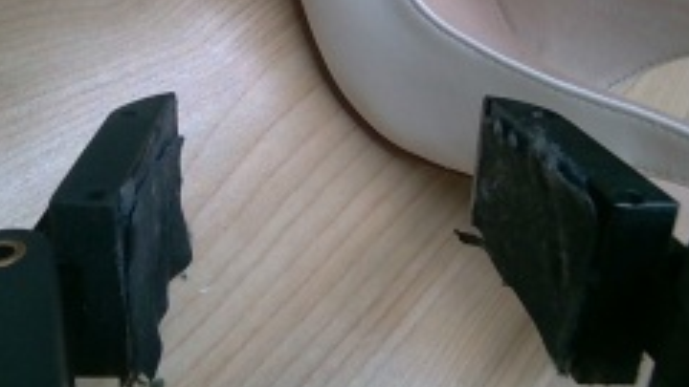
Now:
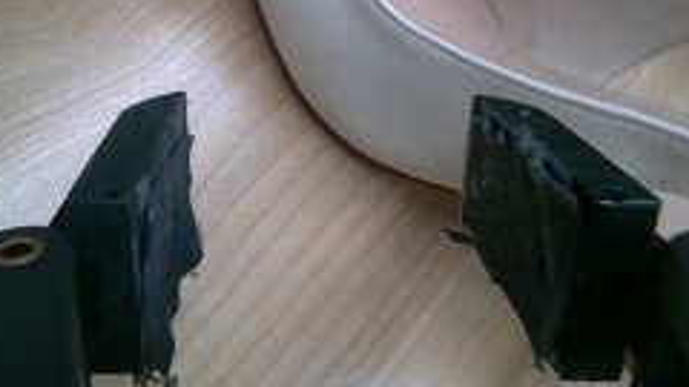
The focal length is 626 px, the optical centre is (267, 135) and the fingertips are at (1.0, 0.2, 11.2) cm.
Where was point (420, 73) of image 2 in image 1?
[447, 66]
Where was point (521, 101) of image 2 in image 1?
[531, 102]
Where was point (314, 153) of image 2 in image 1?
[341, 136]
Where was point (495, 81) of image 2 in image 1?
[516, 77]
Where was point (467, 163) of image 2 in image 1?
[478, 165]
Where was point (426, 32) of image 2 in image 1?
[455, 30]
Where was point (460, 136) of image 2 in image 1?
[473, 134]
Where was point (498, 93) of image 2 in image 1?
[510, 92]
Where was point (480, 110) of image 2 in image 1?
[491, 111]
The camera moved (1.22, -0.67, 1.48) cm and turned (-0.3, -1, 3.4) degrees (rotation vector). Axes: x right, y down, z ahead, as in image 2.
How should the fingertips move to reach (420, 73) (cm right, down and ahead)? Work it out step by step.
In image 1: (447, 66)
Lens distortion: small
Corrected for the turn = (447, 66) rotated by (0.3, 1, -3.4) degrees = (454, 51)
Parallax in x = 454 - 420 = 34 px
Pixels from centre = 454 - 267 = 187 px
Depth = (focal length * move right - pixels from centre * move ahead) / parallax = (626 * 1.22 - 187 * 1.48) / 34 = (763.72 - 276.76) / 34 = 486.96 / 34 = 14.3 cm
Right of the camera = (x - centre x) * depth / focal length = (420 - 267) * 14.3 / 626 = 3.5 cm
Down from the camera = (y - centre y) * depth / focal length = (73 - 135) * 14.3 / 626 = -1.4 cm
Offset = (right, down, depth) - fingertips = (3.5, -1.4, 14.3) - (1.0, 0.2, 11.2) = (2.5, -1.6, 3.1) cm
Would closing now pinch that exact spot? no
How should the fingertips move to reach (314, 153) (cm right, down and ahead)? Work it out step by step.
In image 1: (341, 136)
Lens distortion: small
Corrected for the turn = (341, 136) rotated by (0.3, 1, -3.4) degrees = (352, 128)
Parallax in x = 352 - 314 = 38 px
Pixels from centre = 352 - 267 = 85 px
Depth = (focal length * move right - pixels from centre * move ahead) / parallax = (626 * 1.22 - 85 * 1.48) / 38 = (763.72 - 125.8) / 38 = 637.92 / 38 = 16.8 cm
Right of the camera = (x - centre x) * depth / focal length = (314 - 267) * 16.8 / 626 = 1.3 cm
Down from the camera = (y - centre y) * depth / focal length = (153 - 135) * 16.8 / 626 = 0.5 cm
Offset = (right, down, depth) - fingertips = (1.3, 0.5, 16.8) - (1.0, 0.2, 11.2) = (0.3, 0.3, 5.6) cm
Would closing now pinch that exact spot? no
